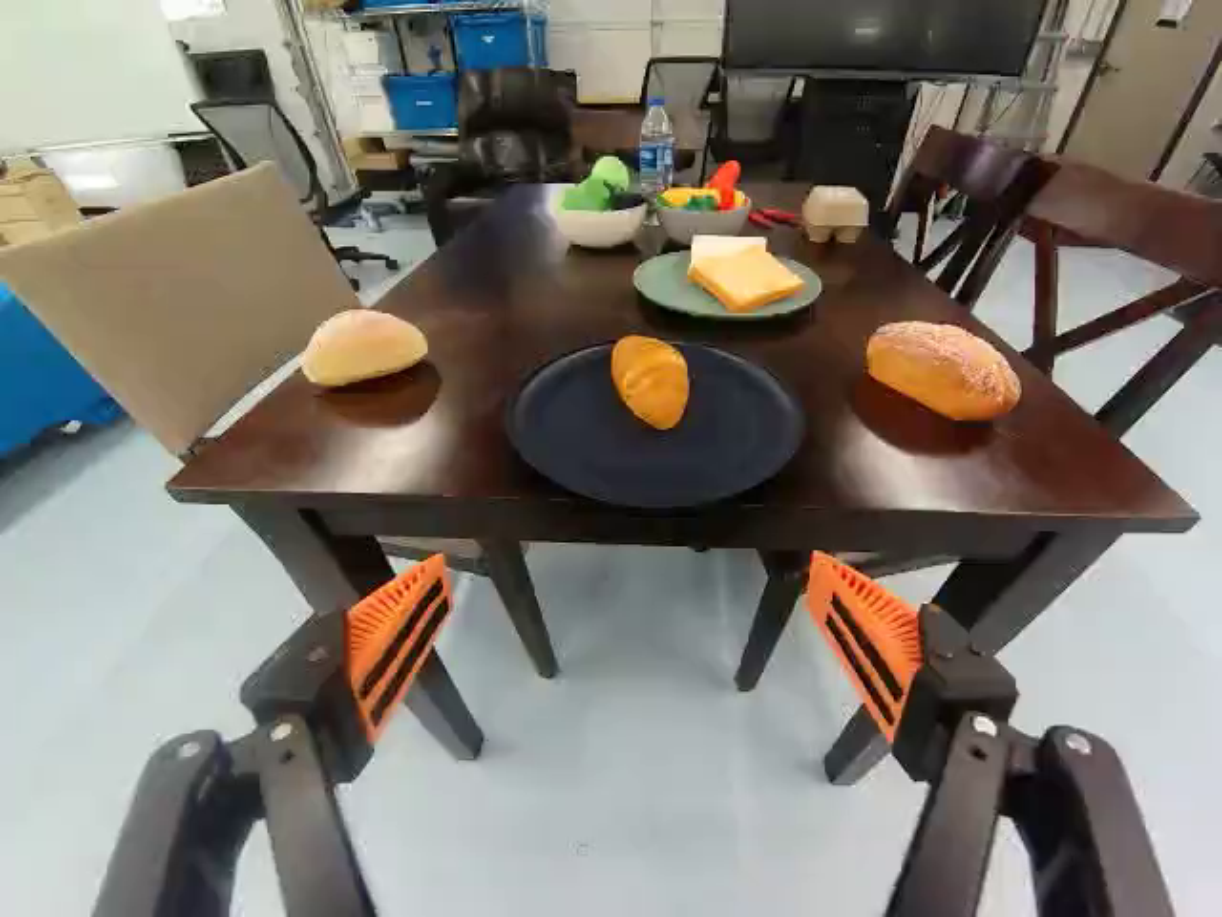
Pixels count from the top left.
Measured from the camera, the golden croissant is 385 mm away.
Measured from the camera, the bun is 435 mm away.
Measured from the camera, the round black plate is 385 mm away.
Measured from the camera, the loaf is 394 mm away.
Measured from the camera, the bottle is 820 mm away.
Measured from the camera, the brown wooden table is 607 mm away.
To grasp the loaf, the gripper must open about 73 mm.
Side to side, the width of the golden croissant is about 65 mm.
